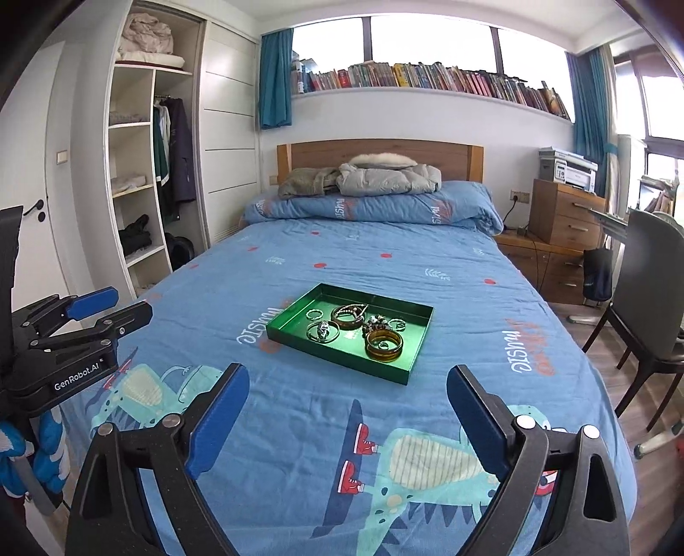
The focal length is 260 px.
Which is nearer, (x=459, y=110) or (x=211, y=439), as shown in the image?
(x=211, y=439)

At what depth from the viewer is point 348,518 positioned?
0.747 ft

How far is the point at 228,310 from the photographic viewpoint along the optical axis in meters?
0.633

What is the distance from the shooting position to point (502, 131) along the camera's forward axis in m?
1.435

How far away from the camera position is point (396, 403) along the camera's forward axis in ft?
1.258

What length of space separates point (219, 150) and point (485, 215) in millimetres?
1777

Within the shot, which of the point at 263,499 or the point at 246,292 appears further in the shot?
the point at 246,292

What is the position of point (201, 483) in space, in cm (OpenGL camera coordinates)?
(-20.4, -26.7, -25.2)

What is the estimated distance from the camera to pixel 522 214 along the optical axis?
168.6cm

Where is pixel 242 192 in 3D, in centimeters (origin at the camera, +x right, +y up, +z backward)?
(-83.3, 77.7, -184.5)

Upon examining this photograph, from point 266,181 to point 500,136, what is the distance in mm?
1943

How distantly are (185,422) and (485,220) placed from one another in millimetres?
1590

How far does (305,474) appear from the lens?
0.282 meters

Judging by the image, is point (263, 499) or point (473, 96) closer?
point (263, 499)

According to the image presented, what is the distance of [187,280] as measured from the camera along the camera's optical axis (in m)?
0.826

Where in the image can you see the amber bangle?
(384, 344)

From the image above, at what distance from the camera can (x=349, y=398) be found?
394 mm

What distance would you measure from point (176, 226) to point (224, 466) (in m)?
1.811
